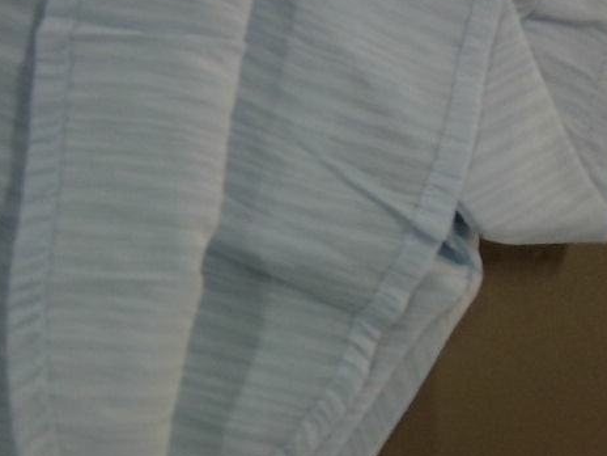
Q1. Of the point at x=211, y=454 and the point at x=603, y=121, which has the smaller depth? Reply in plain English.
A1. That's the point at x=211, y=454.

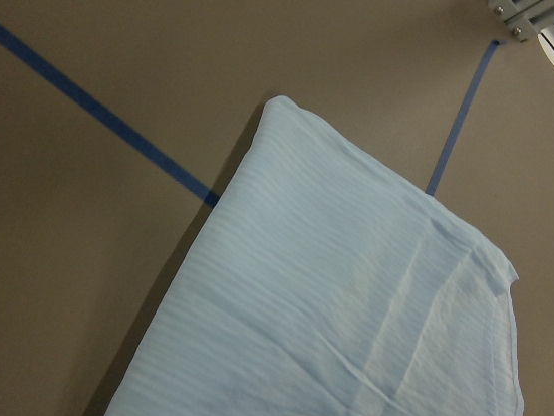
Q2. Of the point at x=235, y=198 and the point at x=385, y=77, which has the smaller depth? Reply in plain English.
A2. That's the point at x=235, y=198.

